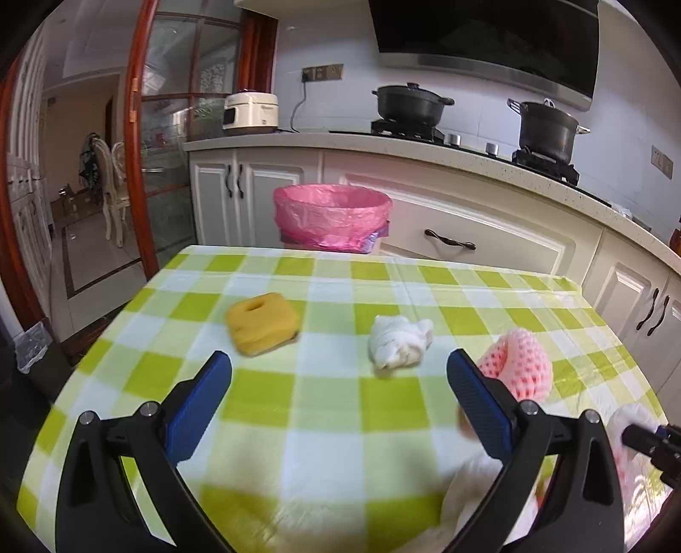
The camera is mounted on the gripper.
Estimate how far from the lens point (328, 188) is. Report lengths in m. The camera is 0.63 m from point (328, 188).
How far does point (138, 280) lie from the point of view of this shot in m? I'd estimate 1.37 m.
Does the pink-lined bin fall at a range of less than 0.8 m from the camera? Yes.
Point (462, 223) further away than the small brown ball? I can't see the small brown ball here.
